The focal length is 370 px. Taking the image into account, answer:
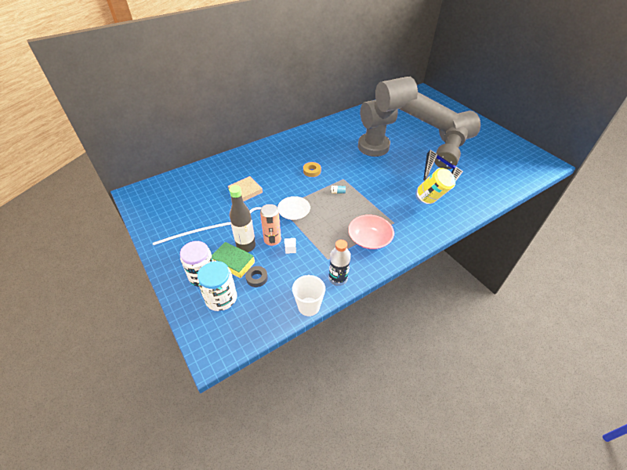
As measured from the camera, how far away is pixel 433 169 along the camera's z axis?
4.681ft

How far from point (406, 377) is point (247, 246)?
1110mm

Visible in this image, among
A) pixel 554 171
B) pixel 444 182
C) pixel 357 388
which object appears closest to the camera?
pixel 444 182

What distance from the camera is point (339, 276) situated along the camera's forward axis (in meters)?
1.03

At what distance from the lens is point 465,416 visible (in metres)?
1.66

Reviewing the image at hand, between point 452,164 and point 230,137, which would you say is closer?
point 452,164

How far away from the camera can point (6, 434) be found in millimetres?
1592

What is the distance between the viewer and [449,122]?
1307mm

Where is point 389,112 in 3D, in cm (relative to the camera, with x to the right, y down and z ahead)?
(26.6, -43.2, 131.5)

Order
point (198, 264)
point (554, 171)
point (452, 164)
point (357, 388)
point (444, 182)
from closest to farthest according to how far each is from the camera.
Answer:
point (198, 264) → point (444, 182) → point (452, 164) → point (554, 171) → point (357, 388)

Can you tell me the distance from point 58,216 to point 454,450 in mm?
2652

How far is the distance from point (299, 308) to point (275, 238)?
0.817ft

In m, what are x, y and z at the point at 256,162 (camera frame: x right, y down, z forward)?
(-0.220, -0.281, 1.448)

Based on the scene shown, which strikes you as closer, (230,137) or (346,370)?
(230,137)

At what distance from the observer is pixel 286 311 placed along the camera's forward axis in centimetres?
101.0

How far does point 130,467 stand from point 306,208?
1.28m

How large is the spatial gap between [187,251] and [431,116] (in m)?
0.92

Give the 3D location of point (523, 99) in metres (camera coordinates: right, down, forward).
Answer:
(0.846, -0.543, 1.503)

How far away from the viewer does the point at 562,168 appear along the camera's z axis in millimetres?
1436

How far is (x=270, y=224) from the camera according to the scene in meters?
1.09

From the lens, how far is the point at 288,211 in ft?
4.13

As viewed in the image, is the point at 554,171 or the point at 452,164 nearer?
the point at 452,164

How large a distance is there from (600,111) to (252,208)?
1249mm
